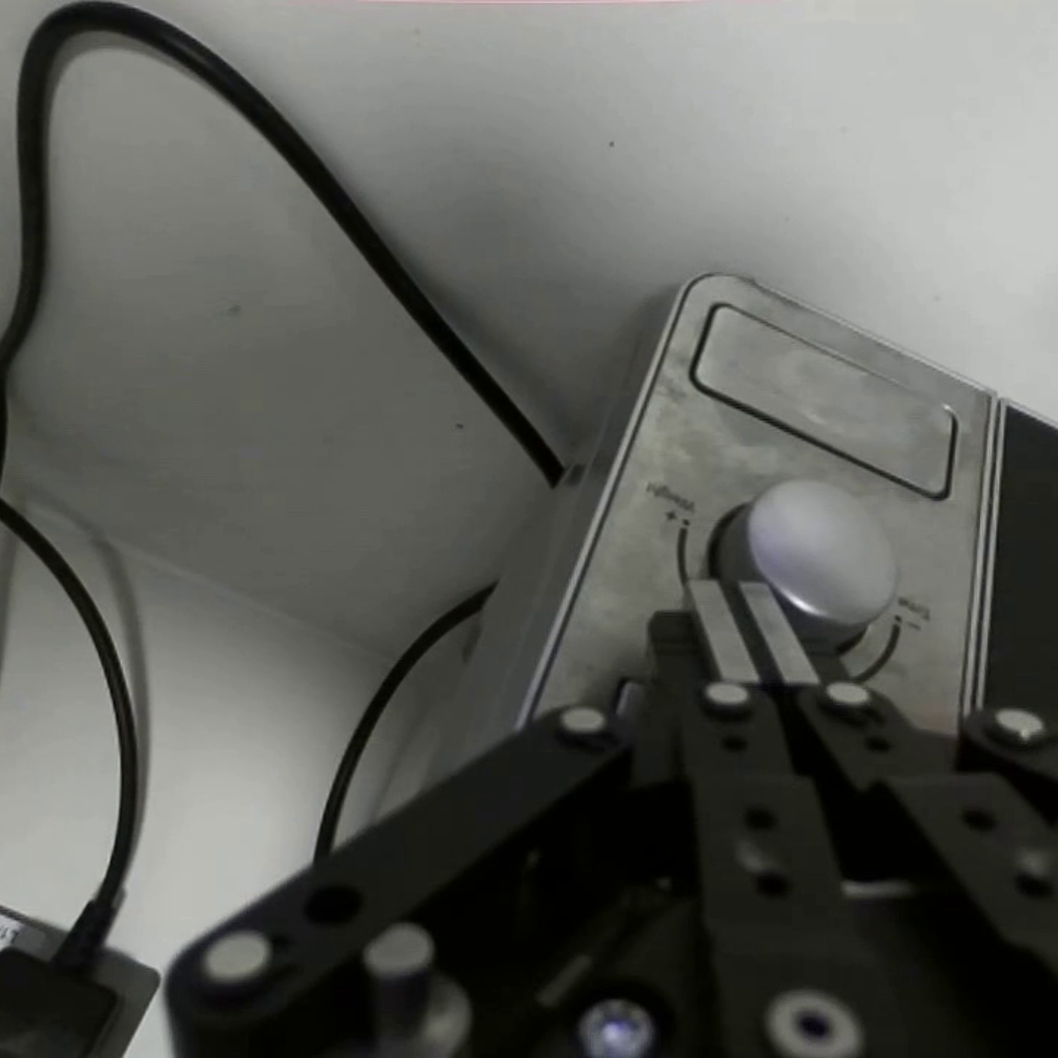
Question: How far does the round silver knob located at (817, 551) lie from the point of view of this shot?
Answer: about 180 millimetres

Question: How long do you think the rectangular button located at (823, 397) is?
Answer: about 60 millimetres

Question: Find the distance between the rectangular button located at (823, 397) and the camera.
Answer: about 216 millimetres

